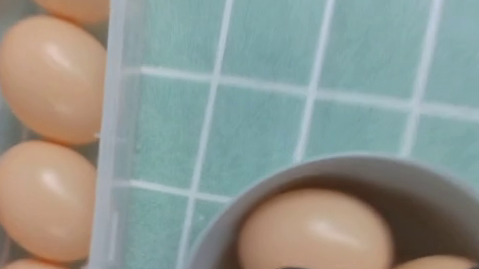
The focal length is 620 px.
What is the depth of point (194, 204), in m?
0.265
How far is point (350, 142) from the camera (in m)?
0.249
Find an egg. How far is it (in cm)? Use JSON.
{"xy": [322, 231], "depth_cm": 20.9}
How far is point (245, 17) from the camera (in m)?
0.252
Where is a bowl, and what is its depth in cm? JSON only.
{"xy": [431, 211], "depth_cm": 22.8}
